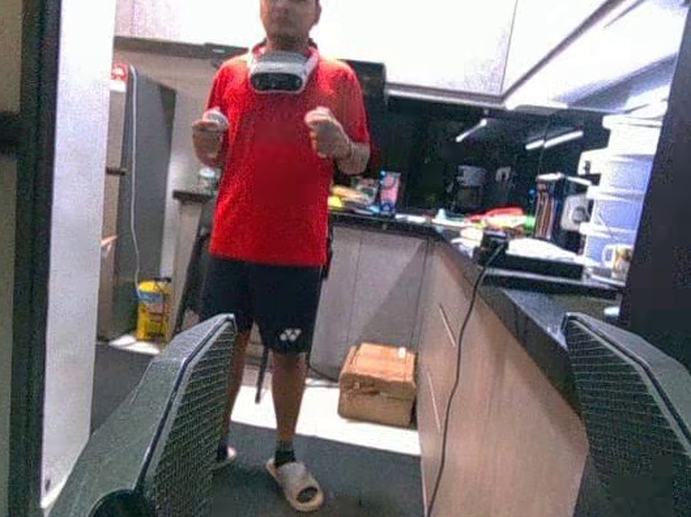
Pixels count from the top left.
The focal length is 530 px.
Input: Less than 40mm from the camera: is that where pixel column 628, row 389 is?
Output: No
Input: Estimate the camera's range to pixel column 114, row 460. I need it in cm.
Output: Approx. 7.1cm
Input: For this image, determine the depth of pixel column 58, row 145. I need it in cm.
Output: Approx. 117.8cm
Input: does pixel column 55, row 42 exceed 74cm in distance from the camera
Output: Yes
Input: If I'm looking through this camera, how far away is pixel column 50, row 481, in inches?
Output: Approx. 52.6in
